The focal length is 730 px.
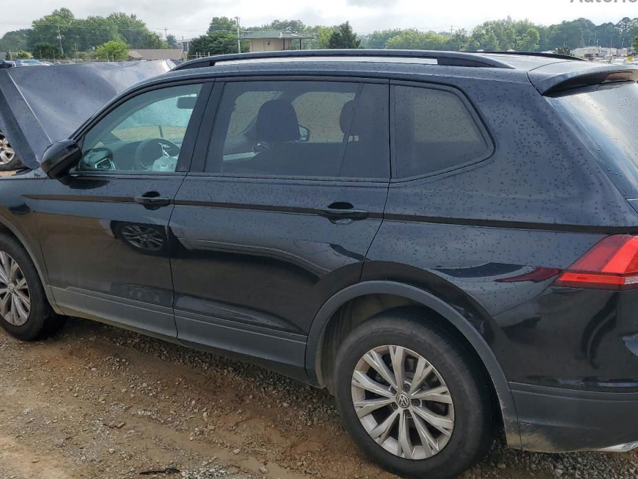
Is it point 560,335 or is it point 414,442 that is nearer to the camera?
point 560,335

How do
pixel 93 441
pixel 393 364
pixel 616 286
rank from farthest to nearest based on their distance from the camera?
pixel 93 441 > pixel 393 364 > pixel 616 286

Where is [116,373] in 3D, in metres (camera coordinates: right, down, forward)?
(-1.23, 0.81, 4.42)

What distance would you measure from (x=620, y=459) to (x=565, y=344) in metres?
1.06

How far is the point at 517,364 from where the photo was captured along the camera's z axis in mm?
2704

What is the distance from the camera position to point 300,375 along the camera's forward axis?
3.44 metres

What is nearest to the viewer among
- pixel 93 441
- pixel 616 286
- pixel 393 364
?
pixel 616 286

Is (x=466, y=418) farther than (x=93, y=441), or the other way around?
(x=93, y=441)

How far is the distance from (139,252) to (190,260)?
40 cm

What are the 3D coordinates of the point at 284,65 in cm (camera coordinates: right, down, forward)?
(-17, -85, 358)

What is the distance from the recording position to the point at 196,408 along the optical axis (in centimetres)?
394

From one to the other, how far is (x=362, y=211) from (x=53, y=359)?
259cm

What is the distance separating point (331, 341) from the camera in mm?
3360

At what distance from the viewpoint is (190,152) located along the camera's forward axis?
376 cm

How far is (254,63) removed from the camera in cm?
376

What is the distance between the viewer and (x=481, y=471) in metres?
3.23

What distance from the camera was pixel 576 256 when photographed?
2544 millimetres

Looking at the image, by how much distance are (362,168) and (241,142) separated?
2.43ft

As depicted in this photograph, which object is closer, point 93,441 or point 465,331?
point 465,331

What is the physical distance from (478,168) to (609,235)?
0.57 metres

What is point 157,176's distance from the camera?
386cm

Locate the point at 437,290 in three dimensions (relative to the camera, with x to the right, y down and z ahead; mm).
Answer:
(469, 200, 2842)

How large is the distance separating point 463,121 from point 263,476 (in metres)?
1.80
